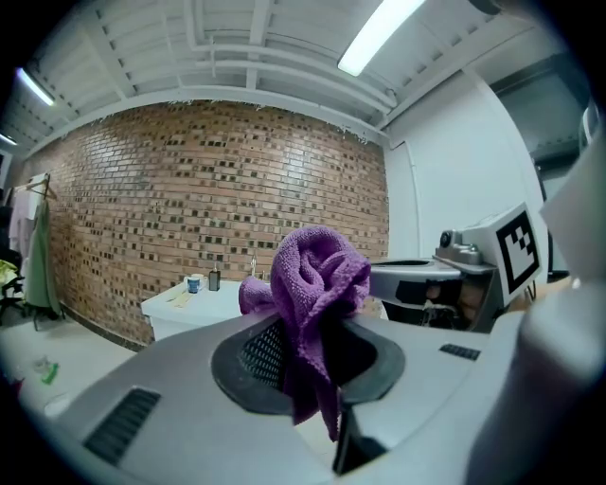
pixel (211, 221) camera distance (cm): 92.9
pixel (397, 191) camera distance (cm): 133.8
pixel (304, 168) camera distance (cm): 116.1
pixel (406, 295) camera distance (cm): 9.0
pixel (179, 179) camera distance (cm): 85.0
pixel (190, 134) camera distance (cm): 86.5
